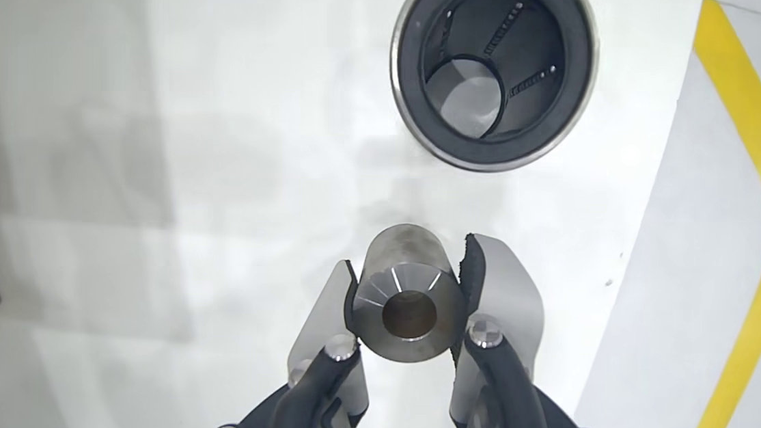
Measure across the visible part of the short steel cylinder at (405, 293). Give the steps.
Real size: about 3.2 cm
Edge pixels: (356, 293), (461, 293)
Size in pixels = 461 - 356 = 105 px
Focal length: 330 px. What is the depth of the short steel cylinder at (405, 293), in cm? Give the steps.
Depth = focal length * real size / size in pixels = 330 * 3.2 / 105 = 10.1 cm
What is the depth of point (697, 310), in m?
0.822
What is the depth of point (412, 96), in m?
0.079
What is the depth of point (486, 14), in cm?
8.6
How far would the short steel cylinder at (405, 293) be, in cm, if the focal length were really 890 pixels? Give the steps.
Depth = focal length * real size / size in pixels = 890 * 3.2 / 105 = 27.1 cm
